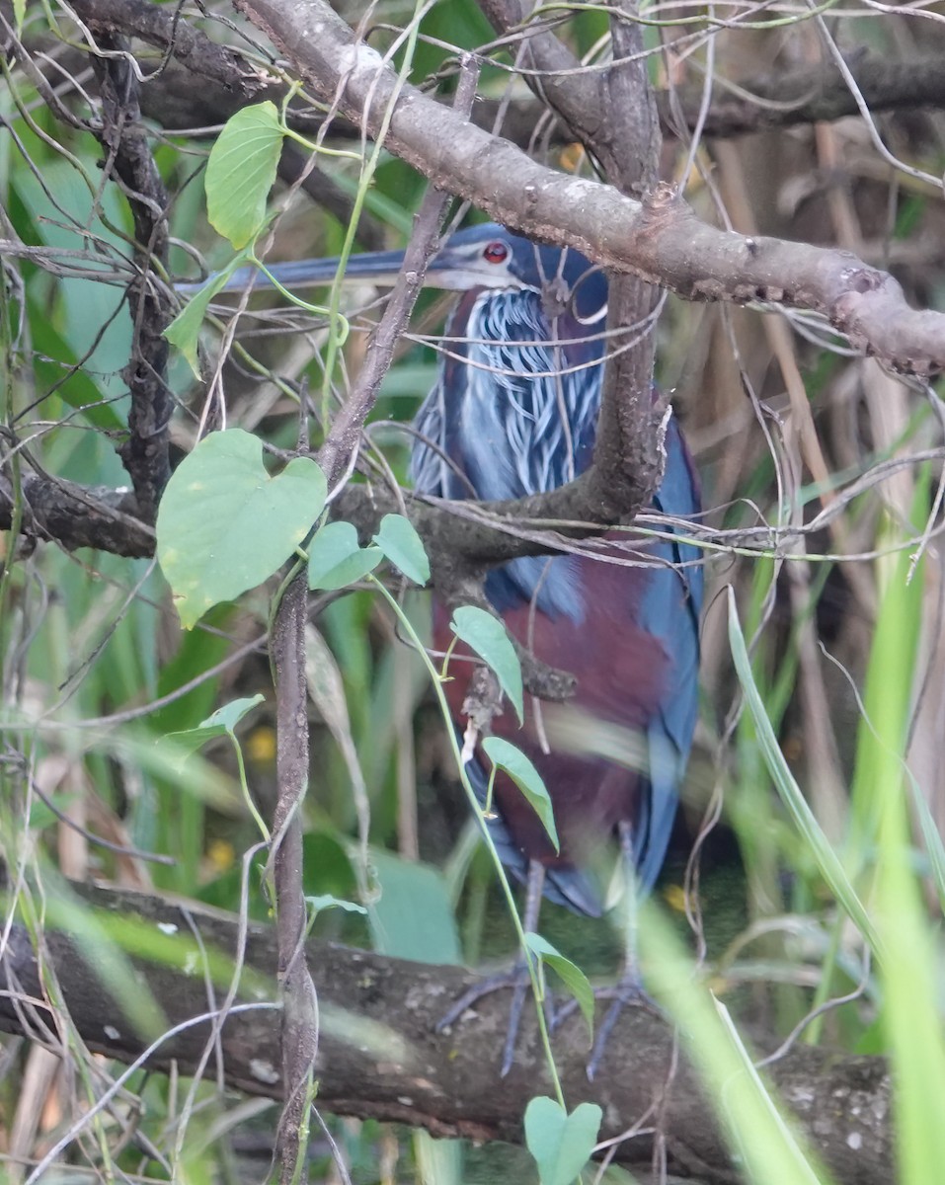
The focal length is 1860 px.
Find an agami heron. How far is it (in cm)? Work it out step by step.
Pixel: (558, 597)
Edge pixels: (487, 230), (593, 1060)
Span in the image = sqrt((593 - 487)^2 + (1060 - 230)^2) = 837 px
Actual span ≈ 37.0 cm
Distance from the camera = focal length * actual span / span in the image = 1860 * 37.0 / 837 = 82.2 cm
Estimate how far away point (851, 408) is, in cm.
92.0
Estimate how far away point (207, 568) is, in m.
0.46
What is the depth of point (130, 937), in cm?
68.3
